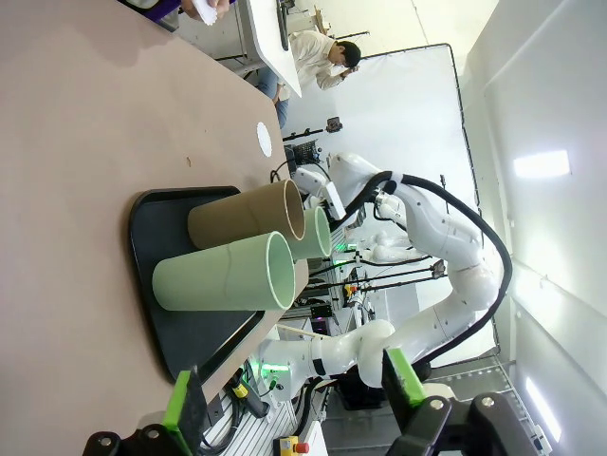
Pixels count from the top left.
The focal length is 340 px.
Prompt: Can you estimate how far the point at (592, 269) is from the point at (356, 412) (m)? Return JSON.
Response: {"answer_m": 2.82}

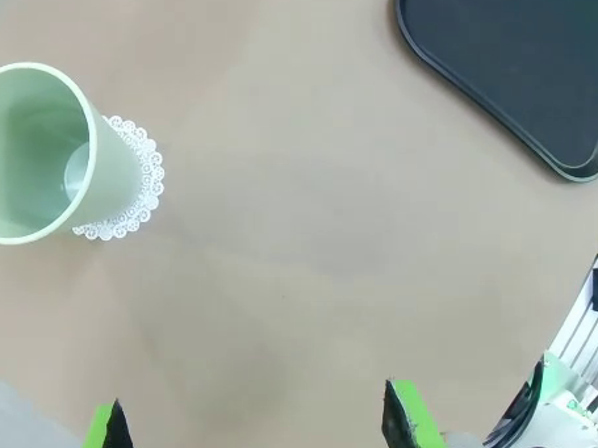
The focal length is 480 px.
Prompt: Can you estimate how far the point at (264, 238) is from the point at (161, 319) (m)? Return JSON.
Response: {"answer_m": 0.10}

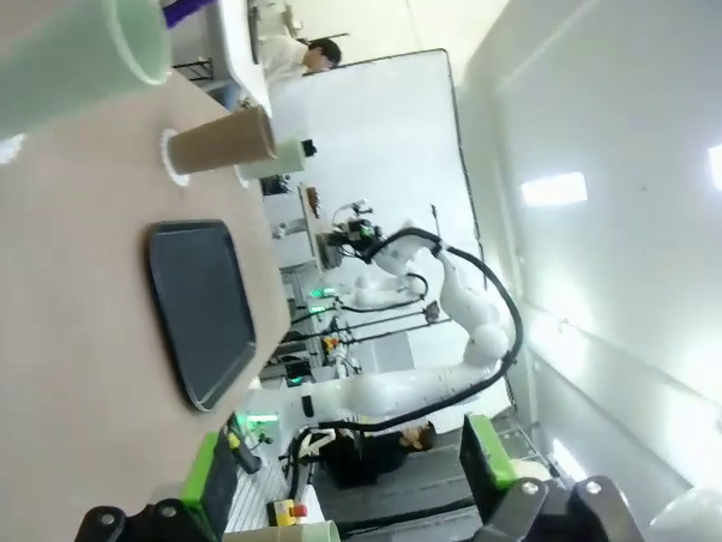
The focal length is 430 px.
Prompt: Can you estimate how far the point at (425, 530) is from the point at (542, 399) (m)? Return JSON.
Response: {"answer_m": 1.90}

